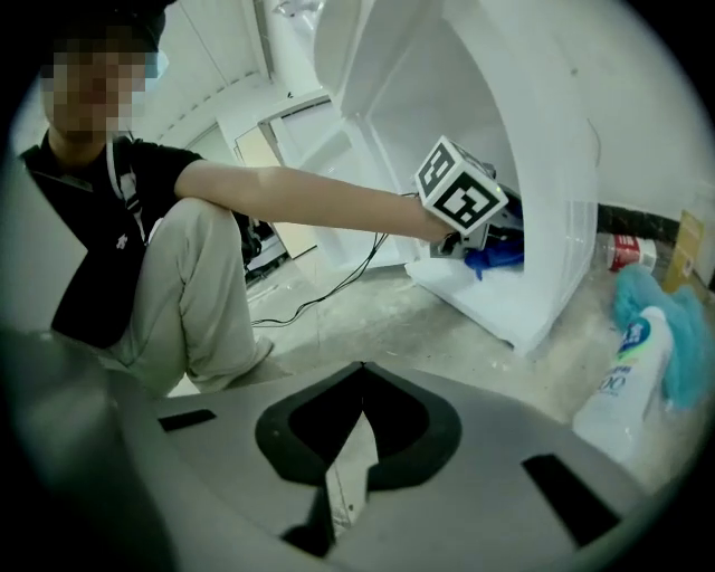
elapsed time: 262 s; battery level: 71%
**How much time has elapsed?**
The elapsed time is 262 s.

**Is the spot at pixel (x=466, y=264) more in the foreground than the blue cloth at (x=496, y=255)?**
no

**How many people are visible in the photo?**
One

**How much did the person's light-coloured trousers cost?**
Can't tell from the photo

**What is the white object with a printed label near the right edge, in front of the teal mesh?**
A white plastic bottle

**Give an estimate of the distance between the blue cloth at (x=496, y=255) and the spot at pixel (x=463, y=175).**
14.0 centimeters

